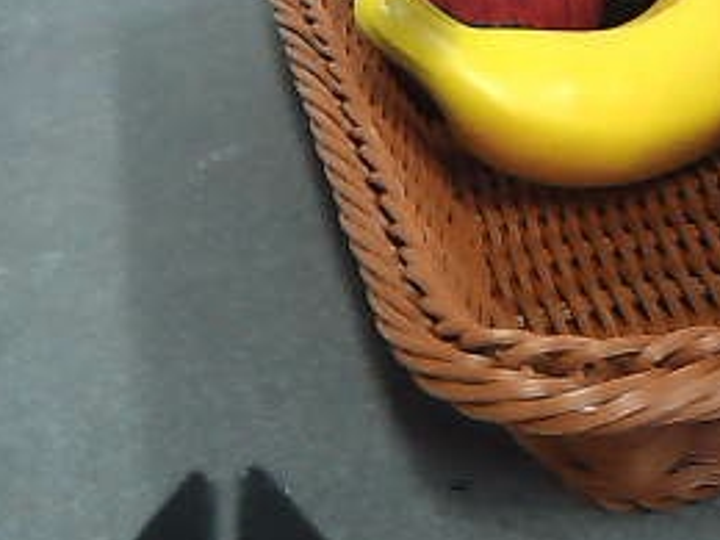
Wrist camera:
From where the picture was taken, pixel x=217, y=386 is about 31.5cm away.
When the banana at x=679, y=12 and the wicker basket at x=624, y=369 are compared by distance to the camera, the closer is the wicker basket.
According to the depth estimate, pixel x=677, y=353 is 21.4cm from the camera.
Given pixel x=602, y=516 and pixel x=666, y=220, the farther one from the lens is pixel x=666, y=220.
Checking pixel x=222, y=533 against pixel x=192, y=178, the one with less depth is pixel x=222, y=533.
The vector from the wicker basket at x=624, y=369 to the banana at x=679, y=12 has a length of 14.8cm.
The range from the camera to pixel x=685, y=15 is 33.0cm.
